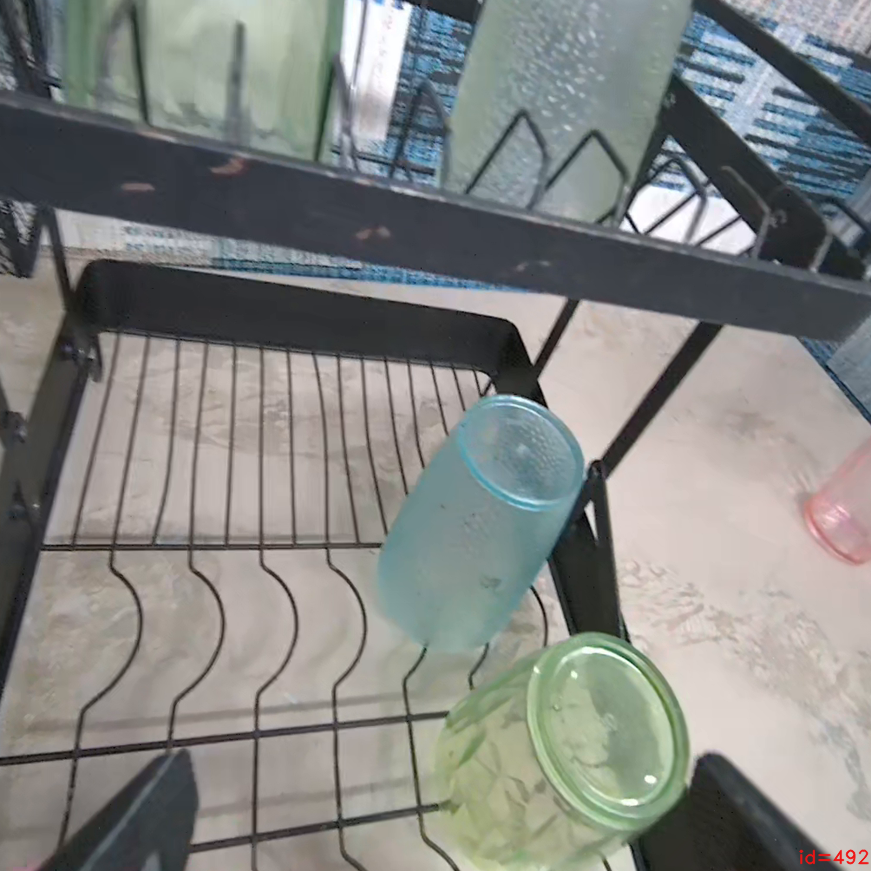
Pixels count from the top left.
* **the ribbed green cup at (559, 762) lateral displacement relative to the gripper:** right 44 millimeters
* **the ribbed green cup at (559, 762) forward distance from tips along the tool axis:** 74 millimeters
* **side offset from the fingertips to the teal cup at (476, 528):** right 18 millimeters
